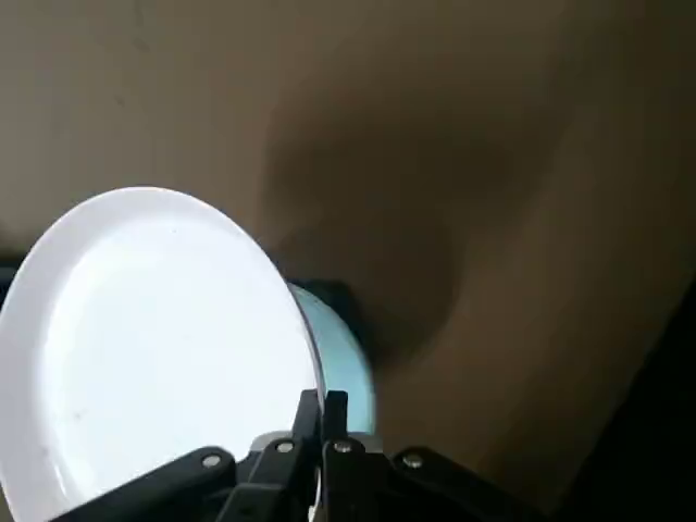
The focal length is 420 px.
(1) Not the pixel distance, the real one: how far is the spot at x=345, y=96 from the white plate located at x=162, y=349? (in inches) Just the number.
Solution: 9.7
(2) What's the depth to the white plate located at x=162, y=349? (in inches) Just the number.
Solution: 7.0
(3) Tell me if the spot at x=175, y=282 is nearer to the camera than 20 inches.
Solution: yes
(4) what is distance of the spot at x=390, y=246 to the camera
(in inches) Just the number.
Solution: 16.0
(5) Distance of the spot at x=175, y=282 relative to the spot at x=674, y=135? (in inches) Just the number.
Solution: 19.2
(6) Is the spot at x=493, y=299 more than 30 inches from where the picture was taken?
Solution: no
